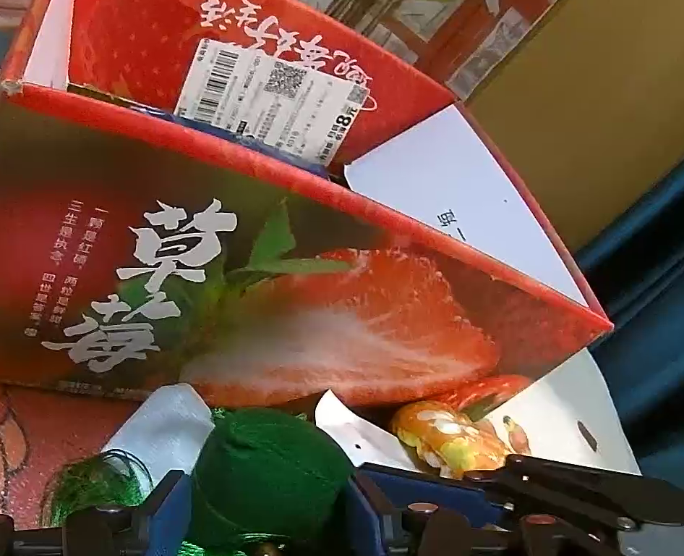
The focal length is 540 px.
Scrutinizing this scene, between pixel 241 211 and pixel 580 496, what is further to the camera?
pixel 580 496

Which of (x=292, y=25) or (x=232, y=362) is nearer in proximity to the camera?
(x=232, y=362)

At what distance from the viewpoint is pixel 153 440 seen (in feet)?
0.584

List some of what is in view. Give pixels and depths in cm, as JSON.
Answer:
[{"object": "green tasselled pouch", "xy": [270, 483], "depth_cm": 13.7}]

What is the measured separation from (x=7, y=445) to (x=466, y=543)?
16.8cm

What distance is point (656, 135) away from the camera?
678 mm

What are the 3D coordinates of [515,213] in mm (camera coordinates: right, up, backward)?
(116, 45, -349)

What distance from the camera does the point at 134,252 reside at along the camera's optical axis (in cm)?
14.9

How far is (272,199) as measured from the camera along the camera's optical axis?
5.91 inches

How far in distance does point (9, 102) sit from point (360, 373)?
183 mm

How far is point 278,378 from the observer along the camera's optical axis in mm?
226

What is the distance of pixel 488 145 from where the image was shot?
38.5 cm

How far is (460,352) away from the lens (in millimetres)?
251

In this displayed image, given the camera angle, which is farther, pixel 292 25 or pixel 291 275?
pixel 292 25

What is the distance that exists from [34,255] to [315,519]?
0.110 metres

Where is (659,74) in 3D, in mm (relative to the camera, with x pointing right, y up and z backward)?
(458, 303, -637)

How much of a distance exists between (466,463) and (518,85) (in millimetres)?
618

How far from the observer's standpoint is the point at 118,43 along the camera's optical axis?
300 millimetres
